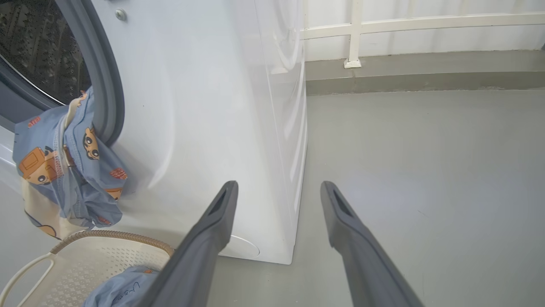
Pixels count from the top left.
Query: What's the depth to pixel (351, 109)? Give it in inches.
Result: 30.7 inches, roughly.
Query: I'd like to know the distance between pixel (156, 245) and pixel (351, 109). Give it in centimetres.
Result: That's roughly 72.5 centimetres.
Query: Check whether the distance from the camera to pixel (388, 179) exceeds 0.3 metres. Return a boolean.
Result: true
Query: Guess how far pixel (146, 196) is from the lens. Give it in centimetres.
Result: 30.6 centimetres or so.
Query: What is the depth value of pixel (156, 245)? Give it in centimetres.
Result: I'd say 34.1 centimetres.
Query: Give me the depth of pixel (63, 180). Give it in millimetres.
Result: 252 millimetres or so.
